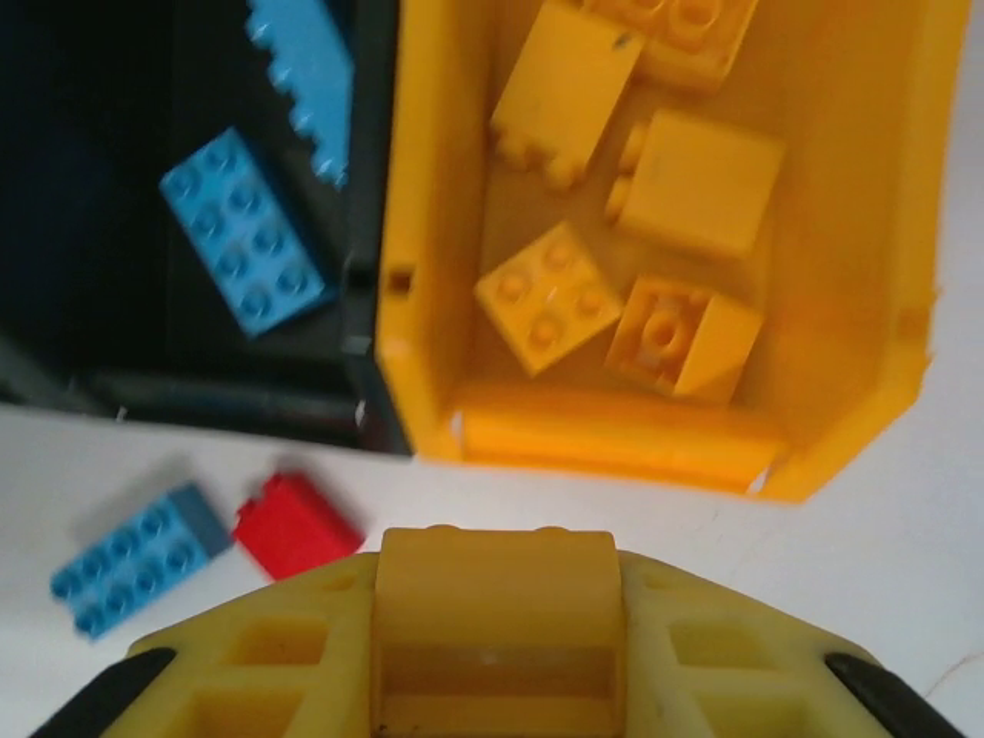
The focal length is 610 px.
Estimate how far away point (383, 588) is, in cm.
7.5
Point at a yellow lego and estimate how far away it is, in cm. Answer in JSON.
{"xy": [548, 300], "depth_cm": 17.4}
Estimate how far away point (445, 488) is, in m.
0.228
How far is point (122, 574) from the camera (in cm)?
22.8
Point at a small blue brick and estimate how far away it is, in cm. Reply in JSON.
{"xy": [299, 31], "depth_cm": 18.5}
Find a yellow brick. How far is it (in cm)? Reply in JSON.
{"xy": [569, 77], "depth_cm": 17.5}
